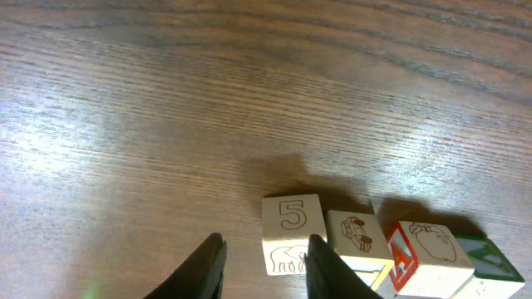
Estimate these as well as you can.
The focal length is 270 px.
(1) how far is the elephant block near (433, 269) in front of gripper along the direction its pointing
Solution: The approach-axis offset between the TCP and the elephant block near (433, 269) is 26 millimetres.
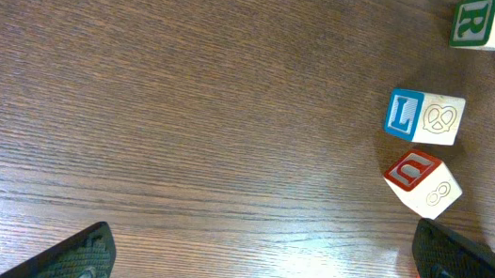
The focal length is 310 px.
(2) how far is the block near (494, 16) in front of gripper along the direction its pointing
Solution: The approach-axis offset between the TCP and the block near (494, 16) is 115 millimetres.
